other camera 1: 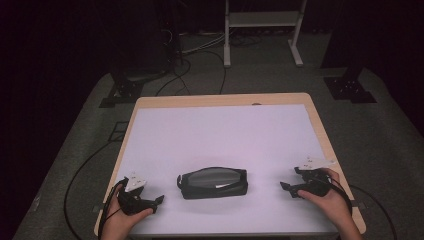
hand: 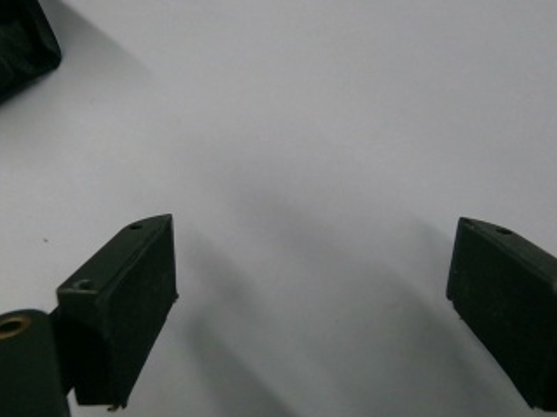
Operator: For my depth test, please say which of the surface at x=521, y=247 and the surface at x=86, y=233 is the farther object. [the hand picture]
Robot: The surface at x=86, y=233.
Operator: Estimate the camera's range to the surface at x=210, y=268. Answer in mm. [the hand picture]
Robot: 118 mm.
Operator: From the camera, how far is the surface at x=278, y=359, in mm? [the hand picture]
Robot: 105 mm.
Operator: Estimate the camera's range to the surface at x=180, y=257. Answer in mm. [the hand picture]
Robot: 120 mm.
